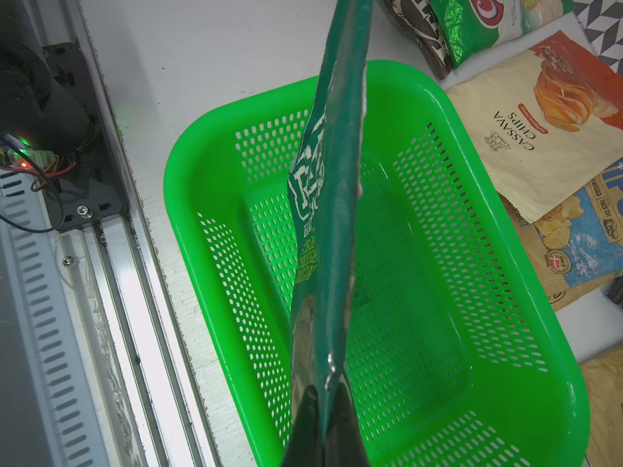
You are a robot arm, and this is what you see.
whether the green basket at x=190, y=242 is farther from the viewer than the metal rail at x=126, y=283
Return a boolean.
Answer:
false
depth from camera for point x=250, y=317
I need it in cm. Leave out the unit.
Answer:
22.5
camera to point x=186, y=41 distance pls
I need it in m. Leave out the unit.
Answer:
0.342
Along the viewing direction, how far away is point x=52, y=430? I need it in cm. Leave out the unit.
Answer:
23.6
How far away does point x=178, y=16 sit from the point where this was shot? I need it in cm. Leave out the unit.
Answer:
34.7
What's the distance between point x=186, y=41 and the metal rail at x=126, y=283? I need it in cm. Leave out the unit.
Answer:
29.3
